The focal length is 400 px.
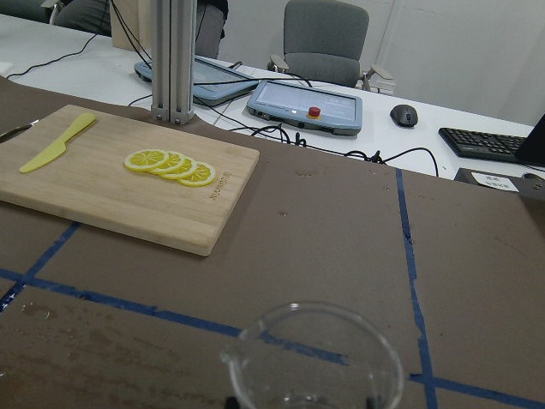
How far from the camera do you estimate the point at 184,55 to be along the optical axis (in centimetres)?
61.1

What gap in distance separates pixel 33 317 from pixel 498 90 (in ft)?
8.807

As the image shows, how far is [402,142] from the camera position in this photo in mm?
1014

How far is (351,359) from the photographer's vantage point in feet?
1.174

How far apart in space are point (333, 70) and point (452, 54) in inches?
32.70

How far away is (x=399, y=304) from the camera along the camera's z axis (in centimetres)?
43.5

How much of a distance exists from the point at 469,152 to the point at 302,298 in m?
0.783

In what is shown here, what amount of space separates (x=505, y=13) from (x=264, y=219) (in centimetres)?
233.9

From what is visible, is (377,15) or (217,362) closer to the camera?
(217,362)

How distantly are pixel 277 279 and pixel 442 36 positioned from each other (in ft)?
7.630

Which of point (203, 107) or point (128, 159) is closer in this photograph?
point (128, 159)

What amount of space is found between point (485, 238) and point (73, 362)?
1.729 ft

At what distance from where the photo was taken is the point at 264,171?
0.611m

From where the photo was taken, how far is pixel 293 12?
1.891 m

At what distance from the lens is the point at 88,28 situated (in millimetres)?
1420

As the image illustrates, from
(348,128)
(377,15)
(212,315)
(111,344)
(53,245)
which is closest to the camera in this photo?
(111,344)

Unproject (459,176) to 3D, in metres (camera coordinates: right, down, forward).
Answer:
(0.373, -0.056, 0.788)

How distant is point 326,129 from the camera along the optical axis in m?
0.992

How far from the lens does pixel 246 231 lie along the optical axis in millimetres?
495

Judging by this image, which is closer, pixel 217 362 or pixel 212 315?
pixel 217 362

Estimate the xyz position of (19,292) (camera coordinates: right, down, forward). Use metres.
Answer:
(-0.239, 0.083, 0.373)

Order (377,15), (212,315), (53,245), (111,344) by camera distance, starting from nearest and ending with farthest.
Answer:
(111,344), (212,315), (53,245), (377,15)

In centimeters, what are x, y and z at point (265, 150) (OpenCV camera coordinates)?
(-1.2, -9.1, 66.6)
